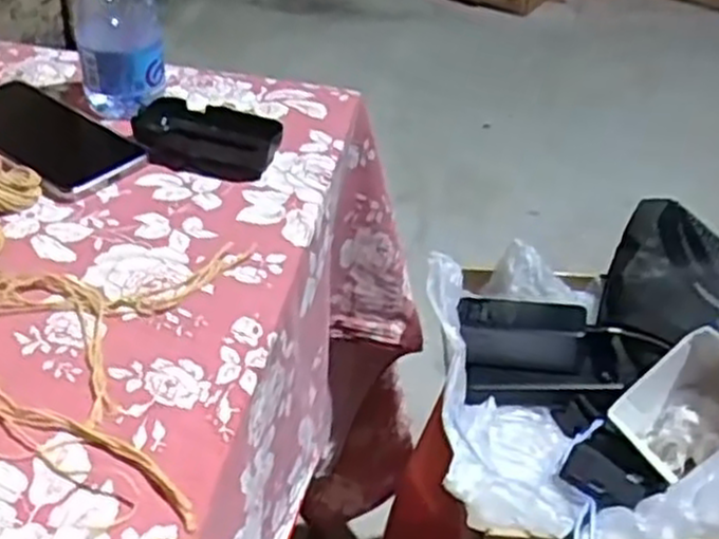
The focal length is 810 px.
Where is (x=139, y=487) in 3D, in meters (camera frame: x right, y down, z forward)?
(-0.105, 0.104, 0.390)

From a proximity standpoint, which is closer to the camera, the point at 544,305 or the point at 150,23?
the point at 150,23

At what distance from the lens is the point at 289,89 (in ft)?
2.305

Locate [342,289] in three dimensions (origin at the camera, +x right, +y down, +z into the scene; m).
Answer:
(-0.018, 0.020, 0.821)

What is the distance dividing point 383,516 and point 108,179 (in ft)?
2.743

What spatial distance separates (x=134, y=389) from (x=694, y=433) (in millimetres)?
499

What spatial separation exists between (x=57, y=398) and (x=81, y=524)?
0.078 meters

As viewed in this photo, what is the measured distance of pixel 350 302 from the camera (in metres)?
0.832

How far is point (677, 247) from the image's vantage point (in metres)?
0.849

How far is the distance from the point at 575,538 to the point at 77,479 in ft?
1.262

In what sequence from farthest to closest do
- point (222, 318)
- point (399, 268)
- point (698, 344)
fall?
point (399, 268), point (698, 344), point (222, 318)

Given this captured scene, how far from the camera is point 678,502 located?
60.3 cm

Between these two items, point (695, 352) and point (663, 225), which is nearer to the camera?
point (695, 352)

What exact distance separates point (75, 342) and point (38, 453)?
0.251 ft

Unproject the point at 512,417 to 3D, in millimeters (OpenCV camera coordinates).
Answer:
(149, 144, 794)

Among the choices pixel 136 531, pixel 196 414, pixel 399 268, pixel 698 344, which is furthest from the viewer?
pixel 399 268

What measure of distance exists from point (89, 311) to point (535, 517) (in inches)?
14.33

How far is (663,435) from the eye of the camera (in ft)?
2.405

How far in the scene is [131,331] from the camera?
47.1 cm

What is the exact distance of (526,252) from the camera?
832 mm

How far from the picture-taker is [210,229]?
55.0 cm

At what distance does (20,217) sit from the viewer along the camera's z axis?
1.803 feet
